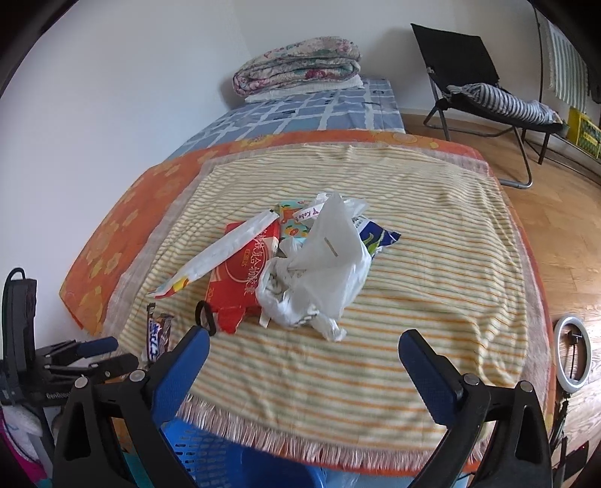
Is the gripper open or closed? The gripper is open.
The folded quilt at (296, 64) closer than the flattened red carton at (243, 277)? no
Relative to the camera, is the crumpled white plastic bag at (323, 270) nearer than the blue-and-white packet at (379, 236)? yes
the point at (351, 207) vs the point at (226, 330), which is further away the point at (351, 207)
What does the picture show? A gripper is in front of a striped, fringed cloth with a white plastic bag, a red carton and some wrappers on it, in a room with a folded quilt and a black folding chair behind.
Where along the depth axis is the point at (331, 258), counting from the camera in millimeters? 182 mm
